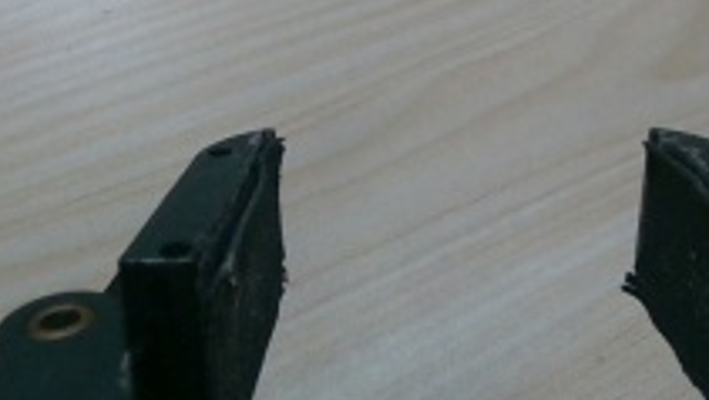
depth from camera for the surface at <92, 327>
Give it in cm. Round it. 7
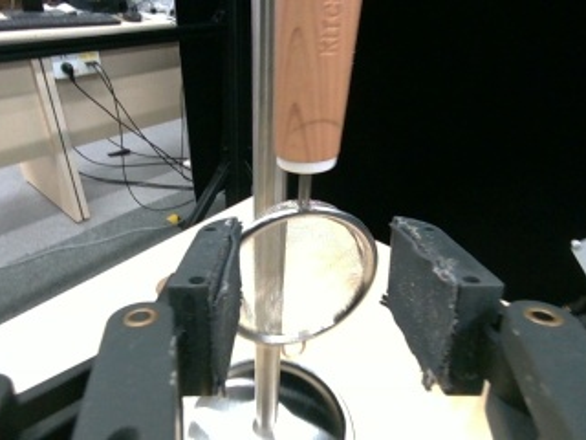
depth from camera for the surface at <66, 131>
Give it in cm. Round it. 149
